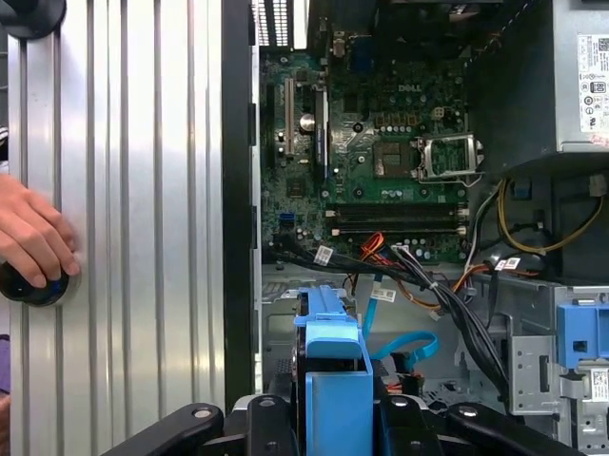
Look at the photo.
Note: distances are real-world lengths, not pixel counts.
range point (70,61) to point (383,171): 0.39m
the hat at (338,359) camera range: not in this picture
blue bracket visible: yes
